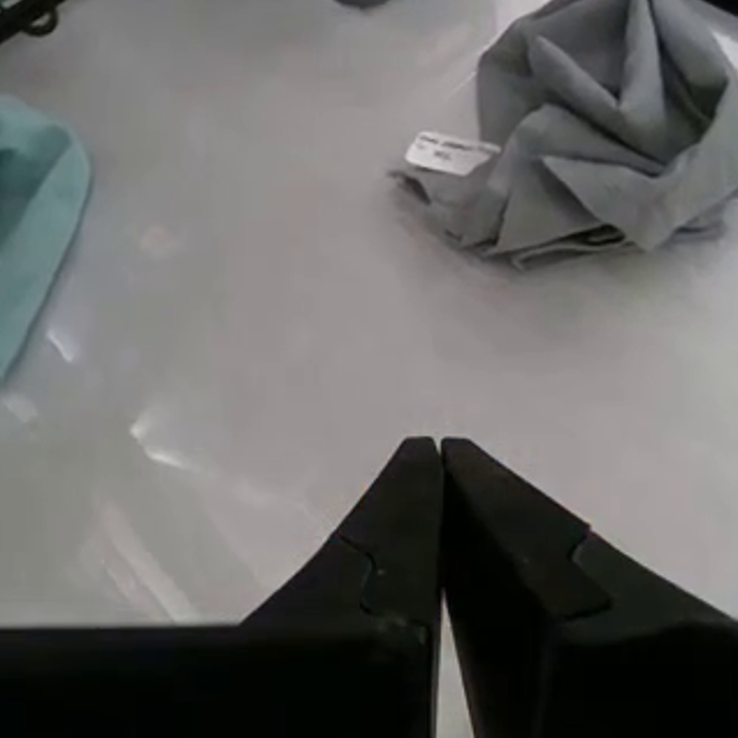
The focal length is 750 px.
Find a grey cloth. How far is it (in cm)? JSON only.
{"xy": [616, 117], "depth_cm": 35.7}
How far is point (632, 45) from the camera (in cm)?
37.3
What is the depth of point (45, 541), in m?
0.368
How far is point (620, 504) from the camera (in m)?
0.339
